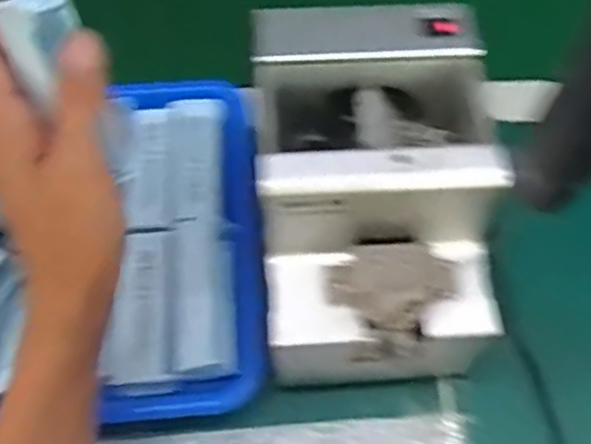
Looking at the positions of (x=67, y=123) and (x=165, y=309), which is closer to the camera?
(x=67, y=123)

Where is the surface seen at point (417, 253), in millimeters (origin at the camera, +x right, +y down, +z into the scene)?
(67, 17, 371)

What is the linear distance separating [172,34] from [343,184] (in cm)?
36.5

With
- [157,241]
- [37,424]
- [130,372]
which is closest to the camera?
[37,424]

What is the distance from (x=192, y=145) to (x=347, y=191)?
19.3 cm

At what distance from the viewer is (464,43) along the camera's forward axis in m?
0.379

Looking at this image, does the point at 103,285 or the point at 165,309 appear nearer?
the point at 103,285

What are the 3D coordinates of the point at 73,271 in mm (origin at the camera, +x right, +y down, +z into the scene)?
(-99, 23, 319)

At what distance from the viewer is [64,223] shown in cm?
31.8

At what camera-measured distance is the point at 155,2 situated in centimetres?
61.1

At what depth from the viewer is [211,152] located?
50.3cm

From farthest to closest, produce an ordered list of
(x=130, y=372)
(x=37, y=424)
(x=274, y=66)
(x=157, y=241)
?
1. (x=157, y=241)
2. (x=130, y=372)
3. (x=274, y=66)
4. (x=37, y=424)

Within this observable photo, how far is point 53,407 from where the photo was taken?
32.7 cm

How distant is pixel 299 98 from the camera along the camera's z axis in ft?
1.279

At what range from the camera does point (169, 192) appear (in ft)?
1.585

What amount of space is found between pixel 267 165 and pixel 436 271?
112 mm

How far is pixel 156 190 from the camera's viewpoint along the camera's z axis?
0.485m

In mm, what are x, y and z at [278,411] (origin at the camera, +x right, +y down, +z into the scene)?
(-9, 116, 422)

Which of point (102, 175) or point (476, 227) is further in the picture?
point (476, 227)

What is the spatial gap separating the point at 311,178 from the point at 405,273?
76 mm

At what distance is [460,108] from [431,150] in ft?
0.204

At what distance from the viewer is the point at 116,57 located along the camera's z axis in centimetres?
58.9

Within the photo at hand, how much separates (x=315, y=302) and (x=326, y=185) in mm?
70
